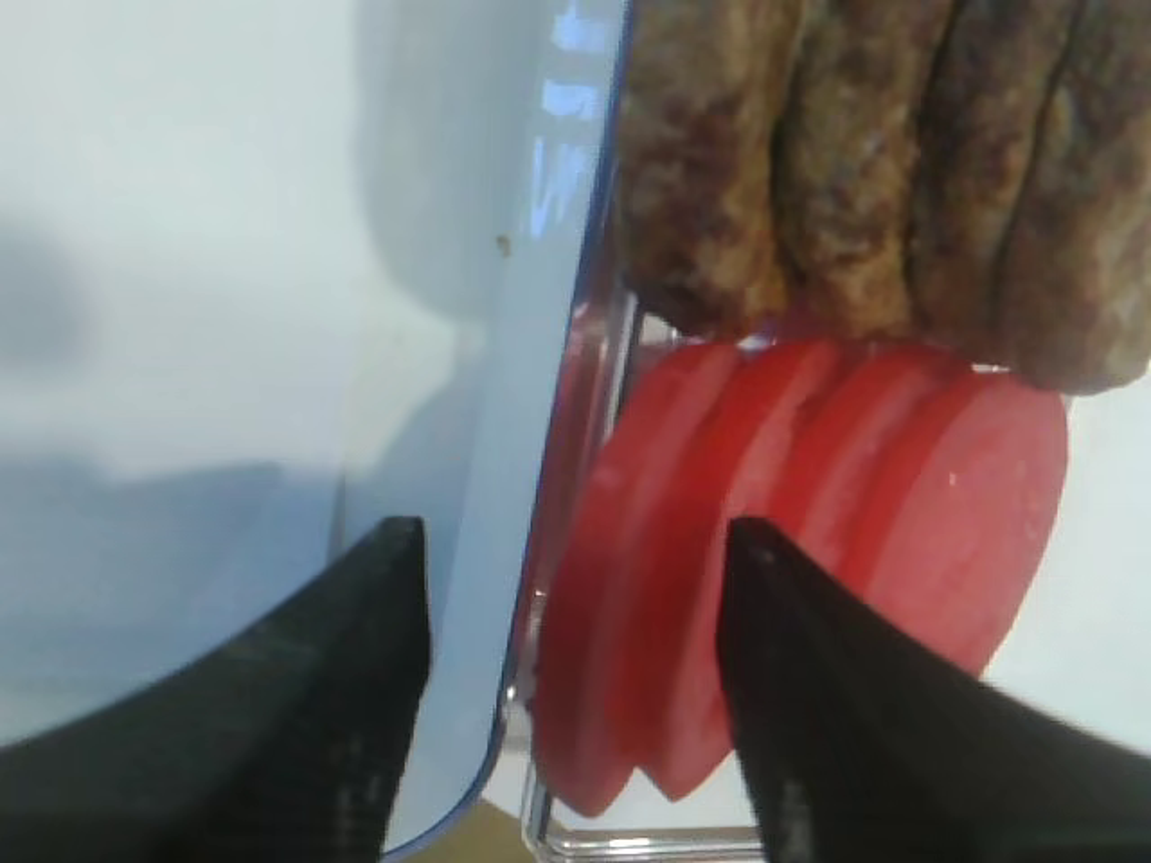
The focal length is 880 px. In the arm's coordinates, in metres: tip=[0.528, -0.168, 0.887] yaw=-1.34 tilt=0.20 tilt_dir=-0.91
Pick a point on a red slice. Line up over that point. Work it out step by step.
Red slice: at (585, 763)
Spot straight below the gripper: (559, 538)
Error right in the picture ~ 0.002 m
Error up in the picture ~ -0.038 m
Picture right, in the arm's axes = (cos(yaw), sin(yaw)) = (cos(-1.34), sin(-1.34)) = (0.229, -0.973)
Picture up, in the arm's axes = (-sin(yaw), cos(yaw)) = (0.973, 0.229)
Move = error right * picture right + error up * picture up = 0.002 * (0.229, -0.973) + (-0.038) * (0.973, 0.229) = (-0.037, -0.011) m
Target = tip + move = (0.528, -0.168) + (-0.037, -0.011) = (0.491, -0.179) m
Length of the move = sqrt((-0.037)**2 + (-0.011)**2) = 0.039 m
Lined up to begin with (within 0.02 m)? 0.039 >= 0.02, so no
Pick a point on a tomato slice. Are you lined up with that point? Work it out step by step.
Tomato slice: at (732, 462)
Spot straight below the gripper: (559, 538)
Error right in the picture ~ 0.027 m
Error up in the picture ~ 0.011 m
Picture right, in the arm's axes = (cos(yaw), sin(yaw)) = (cos(-1.34), sin(-1.34)) = (0.229, -0.973)
Picture up, in the arm's axes = (-sin(yaw), cos(yaw)) = (0.973, 0.229)
Move = error right * picture right + error up * picture up = 0.027 * (0.229, -0.973) + 0.011 * (0.973, 0.229) = (0.017, -0.024) m
Target = tip + move = (0.528, -0.168) + (0.017, -0.024) = (0.545, -0.192) m
Length of the move = sqrt(0.017**2 + (-0.024)**2) = 0.029 m
Lined up (within 0.02 m)? 0.029 >= 0.02, so no
